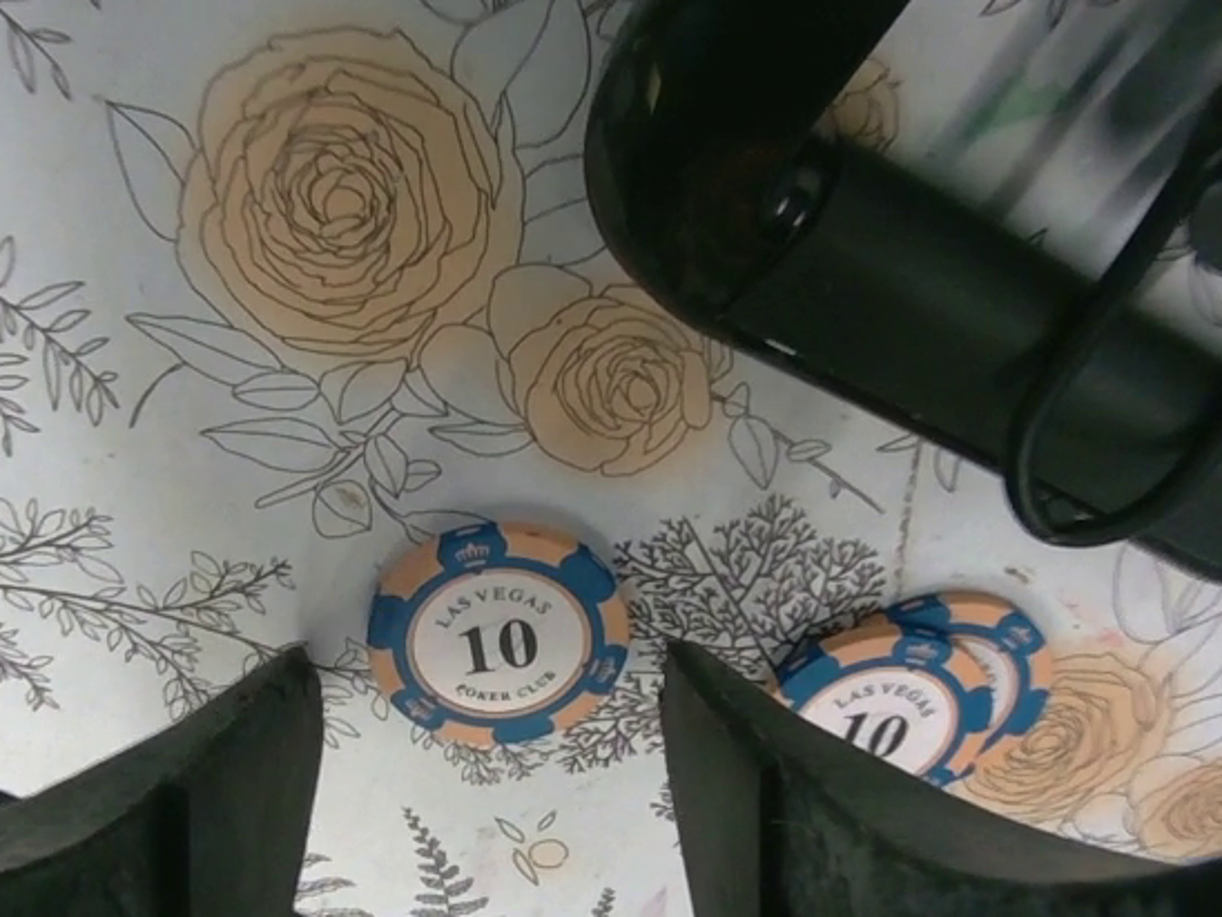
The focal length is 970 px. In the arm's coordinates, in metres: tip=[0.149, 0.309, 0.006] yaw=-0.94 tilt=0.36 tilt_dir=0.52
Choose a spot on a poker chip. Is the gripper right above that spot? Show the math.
Poker chip: pixel (496, 614)
Where the gripper would land: (490, 664)
Gap right in the image ≈ 0.001 m
Gap up in the image ≈ 0.010 m
Image right, in the arm's axes = (cos(yaw), sin(yaw)) = (cos(-0.94), sin(-0.94)) = (0.590, -0.808)
Image up, in the arm's axes = (-sin(yaw), cos(yaw)) = (0.808, 0.590)
Move = gap right × image right + gap up × image up = 0.001 × (0.590, -0.808) + 0.010 × (0.808, 0.590) = (0.009, 0.005) m
Target = tip + move = (0.149, 0.309) + (0.009, 0.005) = (0.158, 0.314) m
Length of the move = √(0.009² + 0.005²) = 0.010 m
Lined up (within 0.02 m)? 0.010 < 0.02, so yes
